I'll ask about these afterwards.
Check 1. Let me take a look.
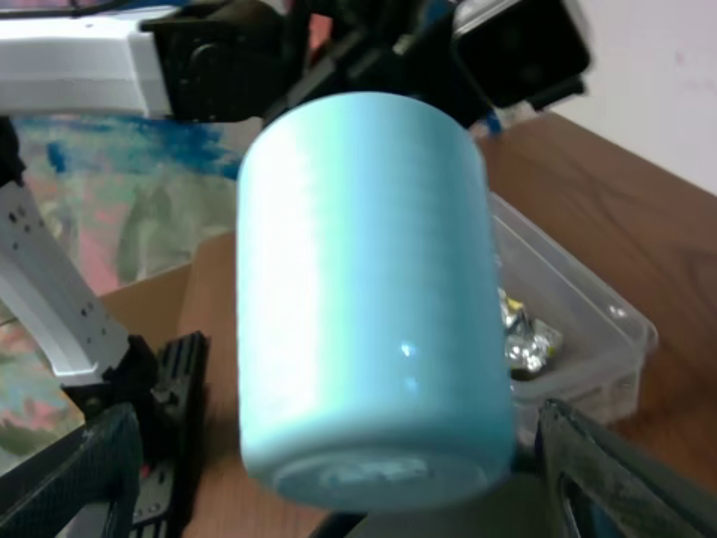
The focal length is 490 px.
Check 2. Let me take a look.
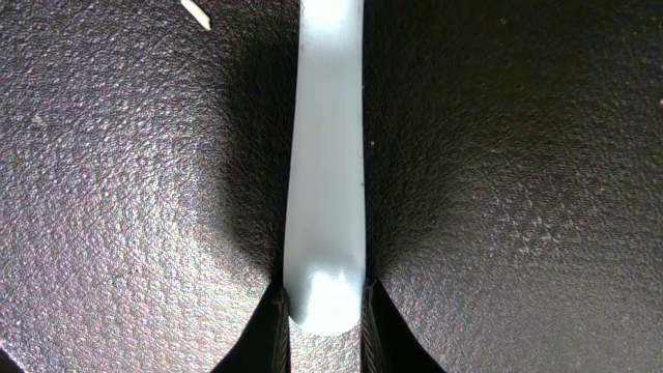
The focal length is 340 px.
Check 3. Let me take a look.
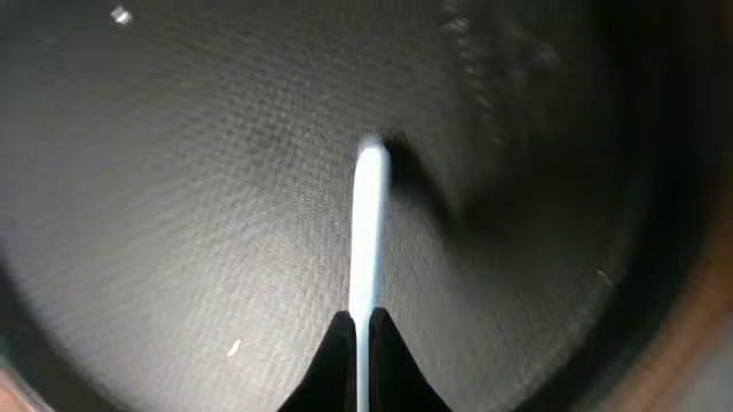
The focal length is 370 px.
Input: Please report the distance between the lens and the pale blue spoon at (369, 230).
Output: 17.5 cm
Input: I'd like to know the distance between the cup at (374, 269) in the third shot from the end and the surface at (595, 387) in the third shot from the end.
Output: 37.2 cm
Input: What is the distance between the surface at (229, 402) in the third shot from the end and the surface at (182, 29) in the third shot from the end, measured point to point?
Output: 48.0 cm
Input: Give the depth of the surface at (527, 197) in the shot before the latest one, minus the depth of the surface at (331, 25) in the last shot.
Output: -8.1 cm
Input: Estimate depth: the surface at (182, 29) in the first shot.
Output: 25.3 cm
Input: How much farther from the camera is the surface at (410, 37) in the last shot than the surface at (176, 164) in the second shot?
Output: 8.4 cm
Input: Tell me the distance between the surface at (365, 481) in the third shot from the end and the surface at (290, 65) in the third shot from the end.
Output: 22.5 cm
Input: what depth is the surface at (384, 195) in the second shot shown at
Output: 8.8 cm
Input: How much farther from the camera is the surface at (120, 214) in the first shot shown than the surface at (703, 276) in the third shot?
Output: 85.3 cm
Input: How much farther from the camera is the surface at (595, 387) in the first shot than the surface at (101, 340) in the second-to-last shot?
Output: 30.0 cm
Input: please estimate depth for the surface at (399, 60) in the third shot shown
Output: 16.8 cm
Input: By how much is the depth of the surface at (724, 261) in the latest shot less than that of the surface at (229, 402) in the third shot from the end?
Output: 45.9 cm
